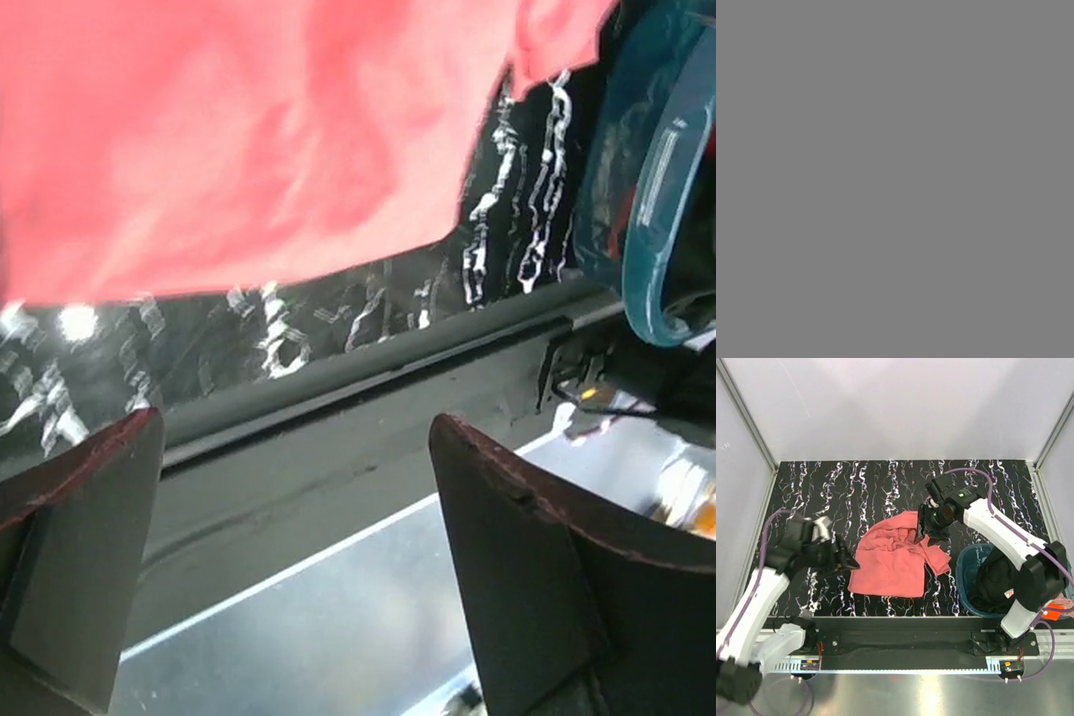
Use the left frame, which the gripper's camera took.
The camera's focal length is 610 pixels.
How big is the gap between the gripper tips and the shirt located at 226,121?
0.160 m

